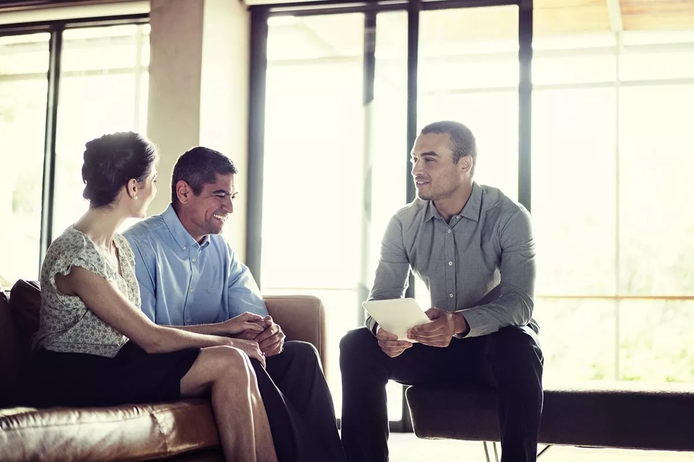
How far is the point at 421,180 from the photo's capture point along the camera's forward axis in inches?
103

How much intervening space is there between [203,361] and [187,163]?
2.46 feet

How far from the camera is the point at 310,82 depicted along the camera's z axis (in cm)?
421

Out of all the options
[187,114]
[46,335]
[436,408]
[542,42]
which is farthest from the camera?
[542,42]

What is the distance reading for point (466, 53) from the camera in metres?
4.10

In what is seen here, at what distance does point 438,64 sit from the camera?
13.1ft

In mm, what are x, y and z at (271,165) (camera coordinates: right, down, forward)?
(-428, -372, 4215)

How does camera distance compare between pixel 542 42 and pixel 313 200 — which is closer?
pixel 313 200

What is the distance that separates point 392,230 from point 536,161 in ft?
4.88

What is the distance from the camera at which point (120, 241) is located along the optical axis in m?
2.19

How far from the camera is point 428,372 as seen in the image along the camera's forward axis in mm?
2379

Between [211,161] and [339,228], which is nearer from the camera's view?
[211,161]

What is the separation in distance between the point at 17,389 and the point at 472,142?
5.50ft

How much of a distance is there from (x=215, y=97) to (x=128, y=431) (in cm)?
248

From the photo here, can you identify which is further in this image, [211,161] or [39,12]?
[39,12]

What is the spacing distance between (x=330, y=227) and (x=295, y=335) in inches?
64.2

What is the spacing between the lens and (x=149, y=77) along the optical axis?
3.91 meters

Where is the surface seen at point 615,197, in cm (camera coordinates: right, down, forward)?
(206, -26, 573)

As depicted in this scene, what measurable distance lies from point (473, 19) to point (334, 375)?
7.12 feet

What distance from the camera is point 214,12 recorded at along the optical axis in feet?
12.8

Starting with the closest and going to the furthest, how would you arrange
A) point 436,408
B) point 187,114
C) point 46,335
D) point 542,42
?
1. point 46,335
2. point 436,408
3. point 187,114
4. point 542,42

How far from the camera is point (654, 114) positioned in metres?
5.72

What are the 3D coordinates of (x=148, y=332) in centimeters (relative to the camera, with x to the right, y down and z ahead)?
(-52, 27, 196)
